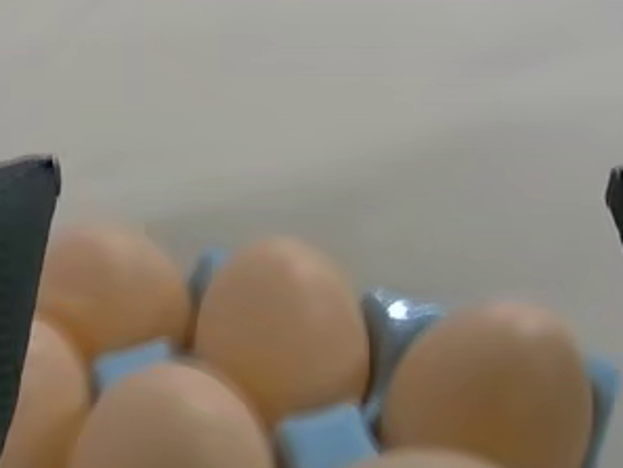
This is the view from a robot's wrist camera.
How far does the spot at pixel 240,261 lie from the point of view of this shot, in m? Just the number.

0.199

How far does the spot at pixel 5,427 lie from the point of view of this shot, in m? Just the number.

0.085

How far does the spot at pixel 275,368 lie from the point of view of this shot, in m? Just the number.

0.176

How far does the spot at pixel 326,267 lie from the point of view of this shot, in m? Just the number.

0.194

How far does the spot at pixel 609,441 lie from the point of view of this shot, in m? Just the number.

0.197

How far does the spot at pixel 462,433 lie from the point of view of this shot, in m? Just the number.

0.163

